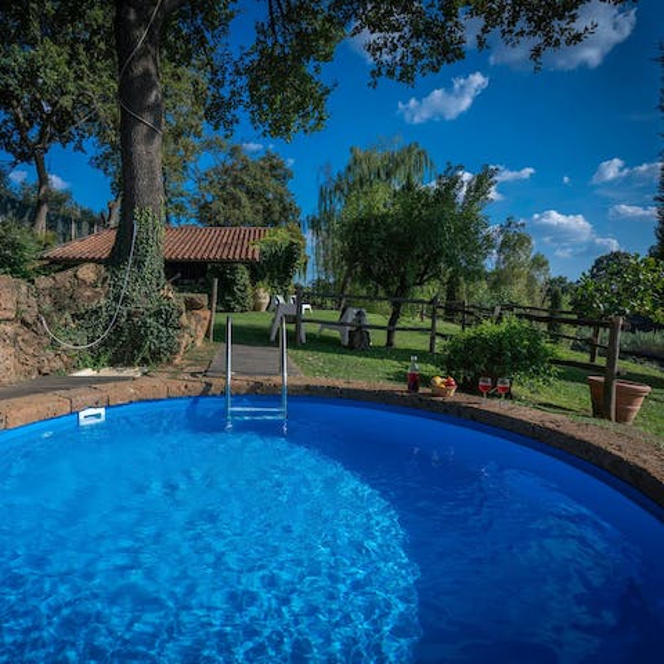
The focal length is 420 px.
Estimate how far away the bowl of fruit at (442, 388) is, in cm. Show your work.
Endpoints: (430, 387), (456, 387)
Physical size ~ 34.4 cm
Apparent size = 456 - 430 = 26 px
Distance from the camera = focal length * physical size / apparent size = 420 * 34.4 / 26 = 555.7 cm
